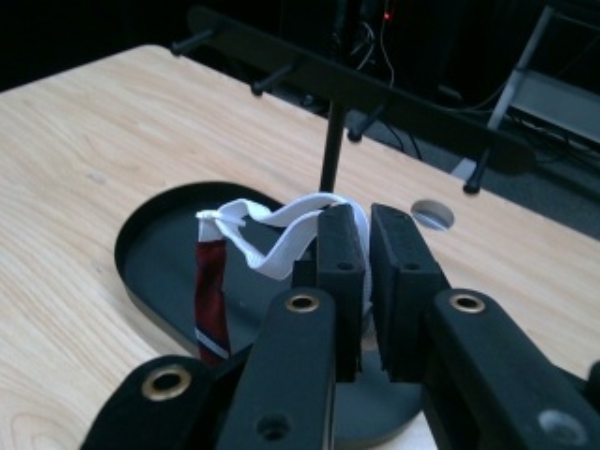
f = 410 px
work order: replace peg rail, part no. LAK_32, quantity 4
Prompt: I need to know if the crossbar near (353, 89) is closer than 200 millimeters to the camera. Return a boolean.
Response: false

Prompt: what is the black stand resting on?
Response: the stand is on the light wooden table.

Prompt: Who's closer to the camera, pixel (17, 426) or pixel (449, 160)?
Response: pixel (17, 426)

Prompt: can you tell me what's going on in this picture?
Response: a black gripper is over a wooden table, by a white strap with a dark red end and a black stand with pegs and a tray base.

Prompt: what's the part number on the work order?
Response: LAK_32

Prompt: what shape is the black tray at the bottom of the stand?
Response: a long oval with rounded ends

